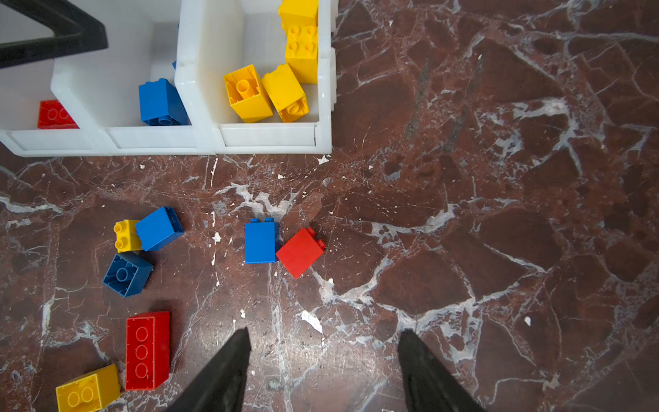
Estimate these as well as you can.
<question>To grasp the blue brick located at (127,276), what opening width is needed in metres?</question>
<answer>approx. 0.04 m</answer>
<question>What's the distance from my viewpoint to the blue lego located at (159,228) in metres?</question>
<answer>approx. 0.25 m</answer>
